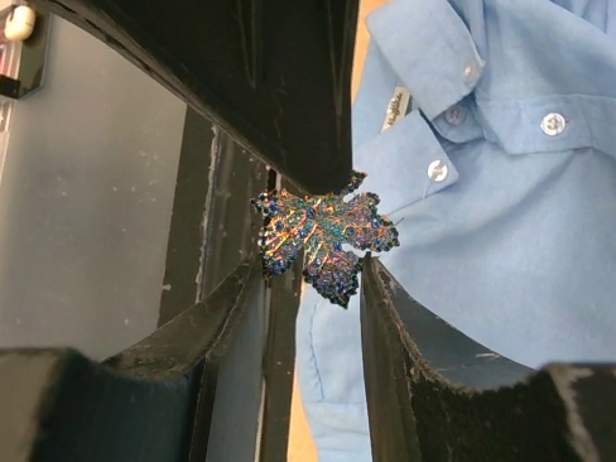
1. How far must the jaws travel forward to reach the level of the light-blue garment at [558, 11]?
That'd be 13.7 cm.
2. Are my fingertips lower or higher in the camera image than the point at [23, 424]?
The fingertips are higher in the camera image.
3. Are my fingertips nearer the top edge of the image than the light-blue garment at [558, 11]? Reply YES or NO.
NO.
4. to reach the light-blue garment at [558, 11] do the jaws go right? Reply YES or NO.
YES.
